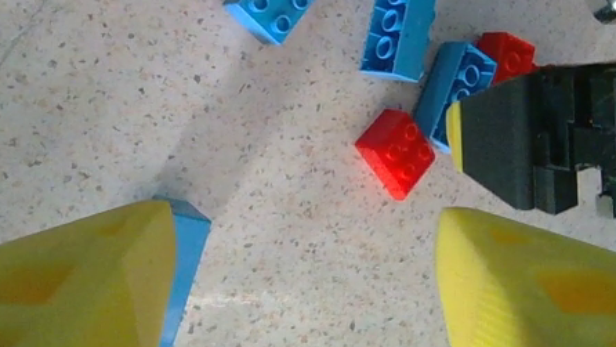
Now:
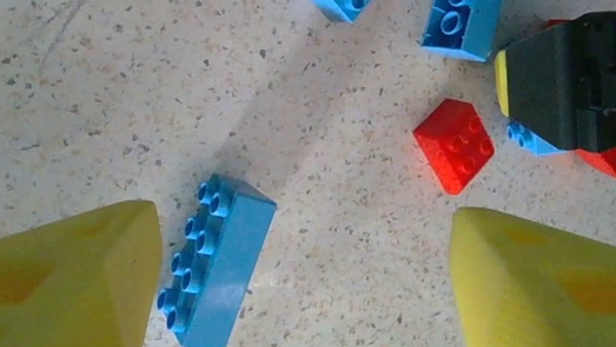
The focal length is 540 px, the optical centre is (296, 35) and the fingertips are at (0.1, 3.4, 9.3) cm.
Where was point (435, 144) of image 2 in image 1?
[375, 154]
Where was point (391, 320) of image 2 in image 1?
[344, 327]
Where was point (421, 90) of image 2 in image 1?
[359, 104]
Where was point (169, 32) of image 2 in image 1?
[103, 64]
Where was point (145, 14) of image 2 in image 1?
[78, 49]
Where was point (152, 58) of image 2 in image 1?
[88, 90]
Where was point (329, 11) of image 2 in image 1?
[259, 35]
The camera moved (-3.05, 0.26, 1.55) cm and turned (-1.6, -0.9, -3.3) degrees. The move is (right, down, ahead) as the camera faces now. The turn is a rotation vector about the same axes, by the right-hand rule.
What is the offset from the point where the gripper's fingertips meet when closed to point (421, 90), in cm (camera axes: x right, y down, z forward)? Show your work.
Same point in image 1: (359, 104)
Lens distortion: small
Without the rotation = (359, 104) rotated by (1.6, 0.9, 3.3) degrees = (364, 93)
Disparity in x = 364 - 421 = -57 px
Pixels from centre = 364 - 296 = 68 px
Depth = (focal length * move right - pixels from centre * move ahead) / disparity = (540 * (-3.05) - 68 * 1.55) / (-57) = (-1647 - 105.4) / (-57) = -1752.4 / (-57) = 30.7 cm
Right of the camera = (x - centre x) * depth / focal length = (421 - 296) * 30.7 / 540 = 7.1 cm
Down from the camera = (y - centre y) * depth / focal length = (90 - 35) * 30.7 / 540 = 3.1 cm
Offset = (right, down, depth) - fingertips = (7.1, 3.1, 30.7) - (0.1, 3.4, 9.3) = (7.0, -0.3, 21.4) cm
Between the fingers? no
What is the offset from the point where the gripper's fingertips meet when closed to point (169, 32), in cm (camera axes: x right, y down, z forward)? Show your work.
Same point in image 1: (103, 64)
Lens distortion: small
Without the rotation = (103, 64) rotated by (1.6, 0.9, 3.3) degrees = (112, 38)
Disparity in x = 112 - 169 = -57 px
Pixels from centre = 112 - 296 = -184 px
Depth = (focal length * move right - pixels from centre * move ahead) / disparity = (540 * (-3.05) - (-184) * 1.55) / (-57) = (-1647 - (-285.2)) / (-57) = -1361.8 / (-57) = 23.9 cm
Right of the camera = (x - centre x) * depth / focal length = (169 - 296) * 23.9 / 540 = -5.6 cm
Down from the camera = (y - centre y) * depth / focal length = (32 - 35) * 23.9 / 540 = -0.1 cm
Offset = (right, down, depth) - fingertips = (-5.6, -0.1, 23.9) - (0.1, 3.4, 9.3) = (-5.7, -3.5, 14.6) cm
Between the fingers? no
